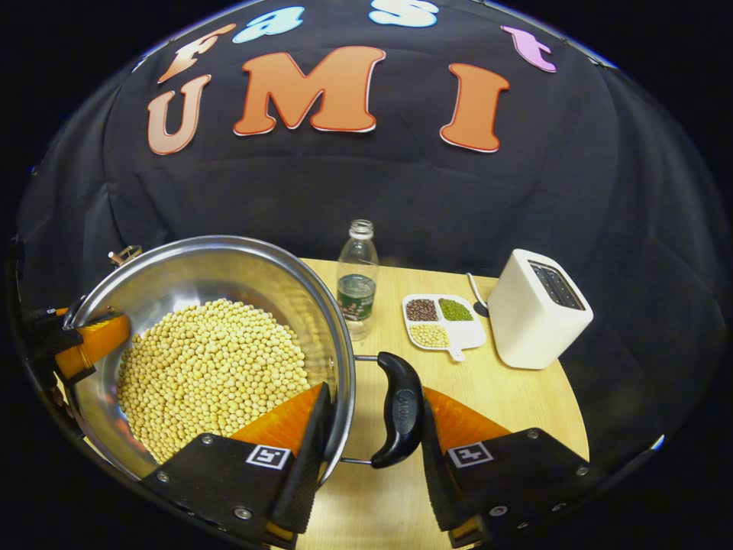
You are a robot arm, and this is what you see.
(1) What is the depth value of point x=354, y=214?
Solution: 21.6 in.
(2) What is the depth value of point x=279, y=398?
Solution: 5.6 in.
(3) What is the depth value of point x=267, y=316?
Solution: 7.7 in.
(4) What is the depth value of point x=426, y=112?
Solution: 15.0 in.
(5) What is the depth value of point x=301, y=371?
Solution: 6.4 in.
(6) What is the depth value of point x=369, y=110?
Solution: 15.5 in.
